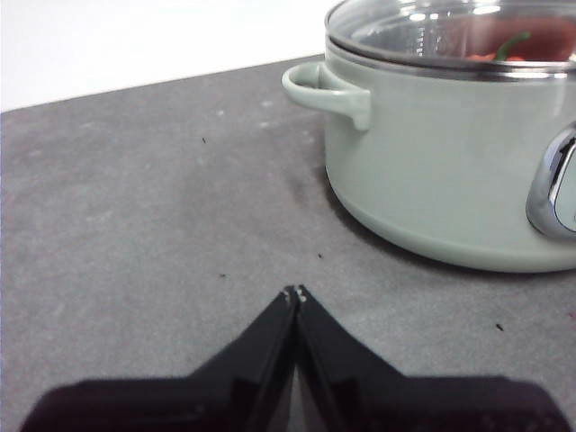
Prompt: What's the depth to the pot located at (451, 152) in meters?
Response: approx. 0.214 meters

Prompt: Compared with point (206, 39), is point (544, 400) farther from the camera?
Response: no

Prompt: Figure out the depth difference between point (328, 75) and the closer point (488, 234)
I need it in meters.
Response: approx. 0.035 meters

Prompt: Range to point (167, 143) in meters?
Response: approx. 0.497 meters

